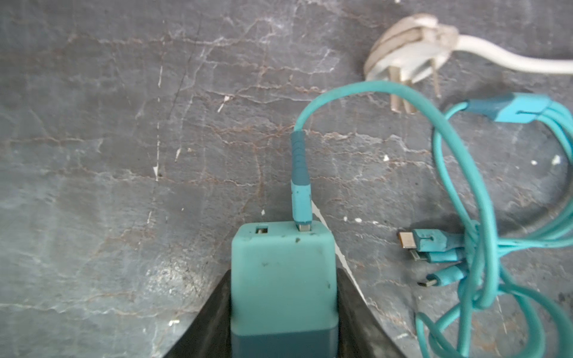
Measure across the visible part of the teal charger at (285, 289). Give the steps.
True size ≈ 4.0 cm
Opposite edges: (231, 289), (336, 289)
Size in pixels = 336 - 231 = 105 px
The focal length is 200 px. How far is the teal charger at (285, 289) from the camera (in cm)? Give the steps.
Distance = focal length × true size / size in pixels = 200 × 4.0 / 105 = 7.6 cm
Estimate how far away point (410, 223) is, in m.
0.111
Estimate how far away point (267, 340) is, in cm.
7.3
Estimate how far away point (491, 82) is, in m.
0.115
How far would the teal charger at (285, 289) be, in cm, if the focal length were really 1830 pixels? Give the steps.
Distance = focal length × true size / size in pixels = 1830 × 4.0 / 105 = 69.7 cm
